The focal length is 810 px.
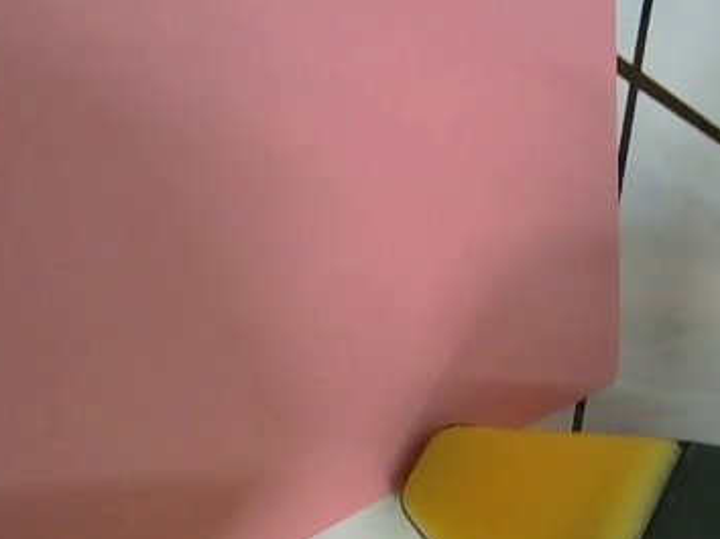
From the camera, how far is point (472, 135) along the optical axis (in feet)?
0.443

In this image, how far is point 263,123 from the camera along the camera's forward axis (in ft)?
0.351

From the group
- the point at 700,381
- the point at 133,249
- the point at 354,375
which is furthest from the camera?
the point at 700,381

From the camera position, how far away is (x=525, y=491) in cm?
11.4

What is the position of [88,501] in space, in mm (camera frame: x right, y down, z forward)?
(-31, 27, 95)

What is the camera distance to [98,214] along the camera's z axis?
0.306 feet

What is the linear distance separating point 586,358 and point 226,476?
0.287 ft

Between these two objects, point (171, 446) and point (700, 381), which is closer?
point (171, 446)

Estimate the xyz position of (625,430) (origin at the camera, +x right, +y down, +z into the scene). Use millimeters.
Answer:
(62, 37, 181)

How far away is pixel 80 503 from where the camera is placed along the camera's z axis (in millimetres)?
94

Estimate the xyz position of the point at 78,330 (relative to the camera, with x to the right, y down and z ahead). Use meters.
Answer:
(-0.031, 0.007, 0.093)

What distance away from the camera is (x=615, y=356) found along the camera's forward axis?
0.173 metres

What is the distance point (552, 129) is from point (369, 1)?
49 millimetres

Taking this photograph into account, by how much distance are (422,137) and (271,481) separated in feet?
0.186

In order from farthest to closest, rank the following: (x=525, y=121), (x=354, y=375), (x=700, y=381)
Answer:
1. (x=700, y=381)
2. (x=525, y=121)
3. (x=354, y=375)

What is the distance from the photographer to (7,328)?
0.288 feet

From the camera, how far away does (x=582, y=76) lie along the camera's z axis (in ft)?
0.508

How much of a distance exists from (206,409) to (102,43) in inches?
1.78

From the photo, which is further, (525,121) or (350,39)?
(525,121)

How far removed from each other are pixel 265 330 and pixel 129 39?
0.130 feet

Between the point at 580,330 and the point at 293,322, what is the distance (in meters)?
0.074

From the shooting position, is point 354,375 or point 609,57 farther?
point 609,57

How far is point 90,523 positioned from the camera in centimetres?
9.5
